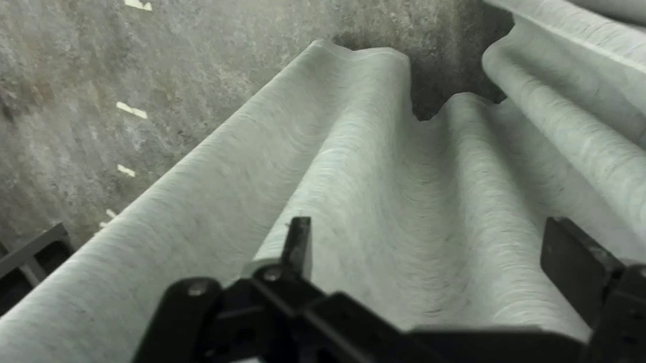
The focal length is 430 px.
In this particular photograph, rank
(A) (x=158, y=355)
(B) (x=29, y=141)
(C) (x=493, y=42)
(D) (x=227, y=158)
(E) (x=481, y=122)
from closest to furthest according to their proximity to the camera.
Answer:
(A) (x=158, y=355) → (D) (x=227, y=158) → (E) (x=481, y=122) → (C) (x=493, y=42) → (B) (x=29, y=141)

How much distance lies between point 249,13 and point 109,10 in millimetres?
526

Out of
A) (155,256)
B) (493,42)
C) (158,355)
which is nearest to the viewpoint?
(158,355)

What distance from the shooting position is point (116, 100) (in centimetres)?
169.0

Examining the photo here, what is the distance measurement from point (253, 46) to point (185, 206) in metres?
1.12

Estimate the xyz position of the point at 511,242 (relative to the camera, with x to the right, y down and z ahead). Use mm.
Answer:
(201, 65, 448)

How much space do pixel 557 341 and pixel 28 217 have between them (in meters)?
2.46

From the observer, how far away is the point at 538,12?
0.70 m

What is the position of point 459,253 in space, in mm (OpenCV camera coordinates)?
(178, 95, 554)

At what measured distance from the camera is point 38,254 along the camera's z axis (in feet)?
6.36

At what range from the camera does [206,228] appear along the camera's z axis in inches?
18.41

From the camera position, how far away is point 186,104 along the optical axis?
161.6 cm

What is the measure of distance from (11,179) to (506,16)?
215.4 centimetres

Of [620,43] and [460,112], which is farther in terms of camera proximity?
[460,112]

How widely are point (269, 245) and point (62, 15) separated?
1.66m

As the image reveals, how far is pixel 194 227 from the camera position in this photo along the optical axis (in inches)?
17.60

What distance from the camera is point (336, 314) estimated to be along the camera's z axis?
0.303 feet

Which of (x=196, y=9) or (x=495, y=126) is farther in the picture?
(x=196, y=9)

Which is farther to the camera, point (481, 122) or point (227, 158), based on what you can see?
point (481, 122)

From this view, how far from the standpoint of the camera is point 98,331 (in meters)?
0.32

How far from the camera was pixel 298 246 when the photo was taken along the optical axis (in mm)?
133

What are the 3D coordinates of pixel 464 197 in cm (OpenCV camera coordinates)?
(20.7, 2.4, 61.4)

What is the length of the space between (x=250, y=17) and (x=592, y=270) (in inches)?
56.98
